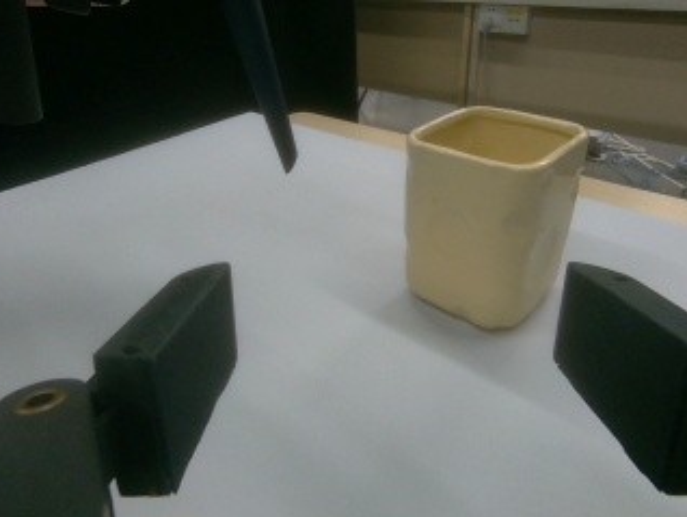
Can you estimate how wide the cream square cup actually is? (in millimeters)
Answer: 94 mm
